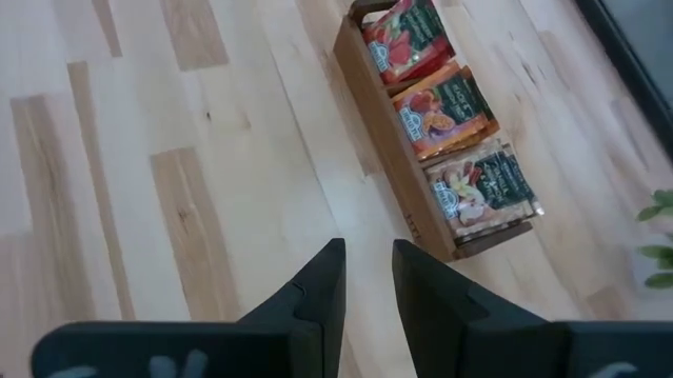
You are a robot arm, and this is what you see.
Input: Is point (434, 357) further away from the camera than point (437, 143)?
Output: nope
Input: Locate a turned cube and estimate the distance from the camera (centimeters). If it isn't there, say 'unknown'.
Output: unknown
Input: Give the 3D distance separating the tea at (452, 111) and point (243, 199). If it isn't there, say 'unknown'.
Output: The distance is about 19.4 cm.
